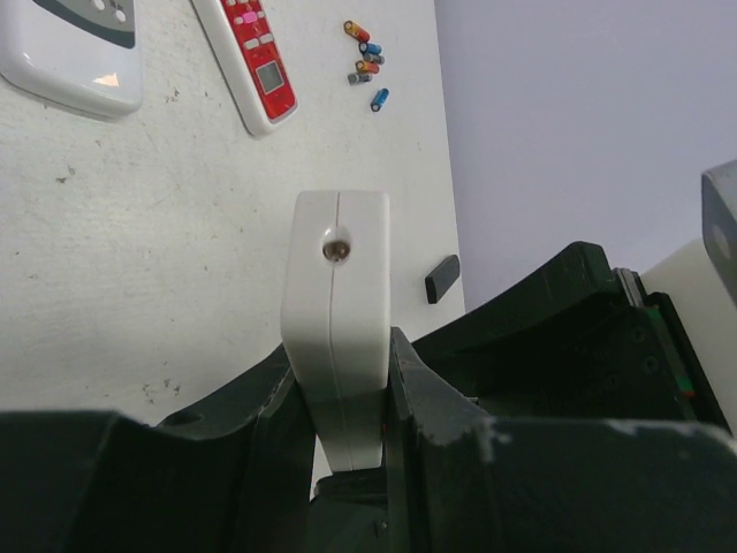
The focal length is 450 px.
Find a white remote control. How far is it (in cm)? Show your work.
Position in the image: (336, 331)
Endpoints: (281, 331), (389, 331)
Span in pixels = 389 − 281 = 108 px
Real span ≈ 1.9 cm
Depth = focal length × real span / span in pixels = 450 × 1.9 / 108 = 7.9 cm
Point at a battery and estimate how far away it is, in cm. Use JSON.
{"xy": [357, 31], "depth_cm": 44.8}
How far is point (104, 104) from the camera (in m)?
0.19
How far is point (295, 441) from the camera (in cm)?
10.4
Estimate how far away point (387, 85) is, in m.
0.54
